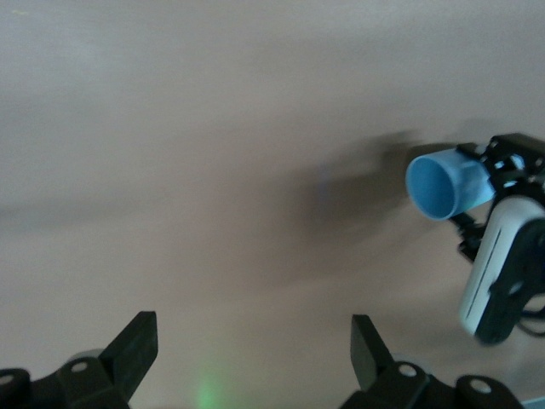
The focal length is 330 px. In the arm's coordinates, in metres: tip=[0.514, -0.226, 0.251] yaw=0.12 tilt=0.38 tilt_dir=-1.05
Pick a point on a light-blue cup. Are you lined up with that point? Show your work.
Light-blue cup: pixel (441, 189)
Spot straight below the gripper: (232, 171)
Error right in the image ≈ 0.248 m
Error up in the image ≈ -0.026 m
Image right, in the arm's axes = (cos(yaw), sin(yaw)) = (cos(0.12), sin(0.12)) = (0.993, 0.120)
Image up, in the arm's axes = (-sin(yaw), cos(yaw)) = (-0.120, 0.993)
Move = error right × image right + error up × image up = 0.248 × (0.993, 0.120) + (-0.026) × (-0.120, 0.993) = (0.249, 0.004) m
Target = tip + move = (0.514, -0.226) + (0.249, 0.004) = (0.763, -0.222) m
Distance to move = √(0.249² + 0.004²) = 0.249 m
Lined up (within 0.02 m)? 0.249 ≥ 0.02, so no
